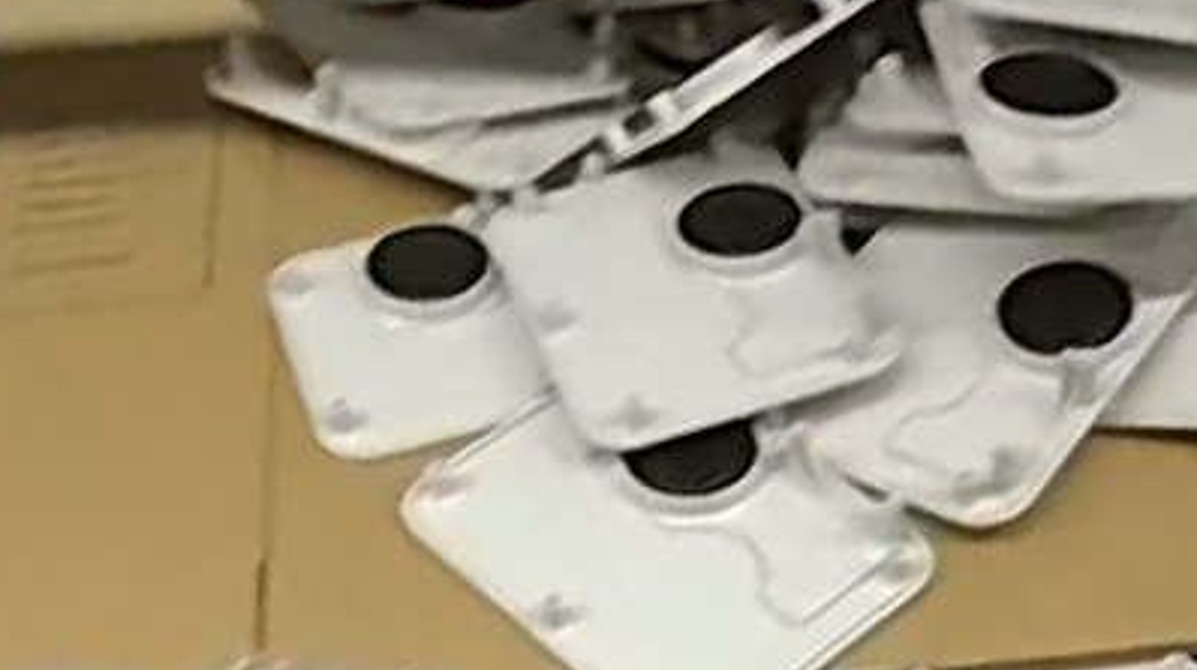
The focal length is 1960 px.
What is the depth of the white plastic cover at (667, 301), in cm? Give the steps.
Endpoints: (534, 345), (851, 257)
Physical size ≈ 9.9 cm
Apparent size = √((851 − 534)² + (345 − 257)²) = 329 px
Distance = focal length × physical size / apparent size = 1960 × 9.9 / 329 = 59.0 cm
